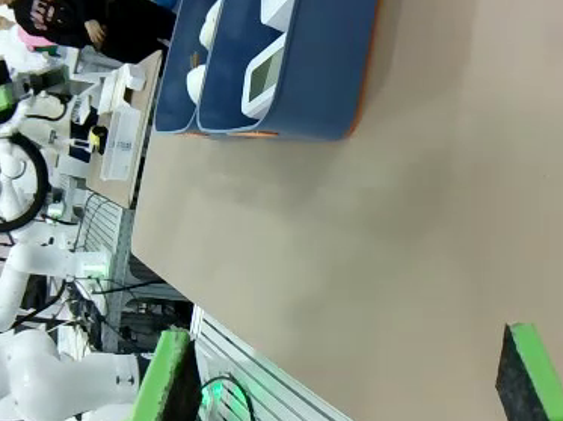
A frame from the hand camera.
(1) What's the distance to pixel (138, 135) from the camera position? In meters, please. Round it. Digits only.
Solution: 2.04
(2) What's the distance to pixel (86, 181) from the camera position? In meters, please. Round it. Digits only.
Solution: 2.65
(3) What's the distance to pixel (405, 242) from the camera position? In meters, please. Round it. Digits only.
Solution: 0.43
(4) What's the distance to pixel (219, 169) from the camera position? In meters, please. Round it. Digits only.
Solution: 0.79
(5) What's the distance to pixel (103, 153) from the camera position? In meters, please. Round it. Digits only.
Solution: 2.46
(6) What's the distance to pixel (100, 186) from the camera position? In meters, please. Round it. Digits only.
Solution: 2.41
